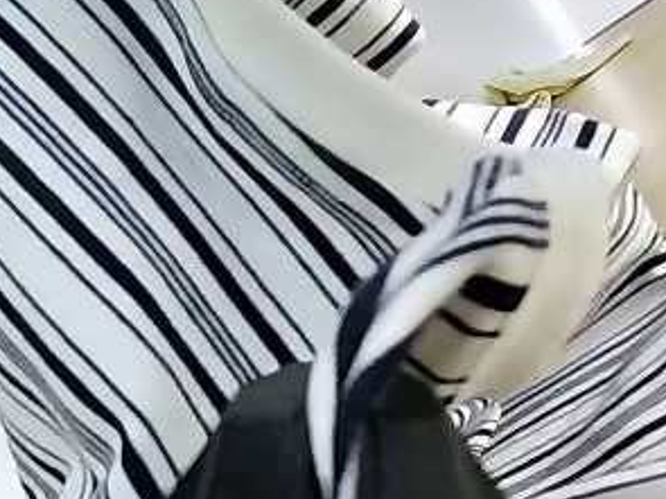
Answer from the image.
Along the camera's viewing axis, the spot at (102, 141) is 0.139 m out.
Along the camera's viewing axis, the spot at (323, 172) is 0.126 m out.
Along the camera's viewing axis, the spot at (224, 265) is 0.135 m out.
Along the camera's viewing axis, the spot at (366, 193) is 0.124 m out.
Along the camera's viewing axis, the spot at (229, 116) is 0.131 m out.
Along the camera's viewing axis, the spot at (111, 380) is 0.140 m out.
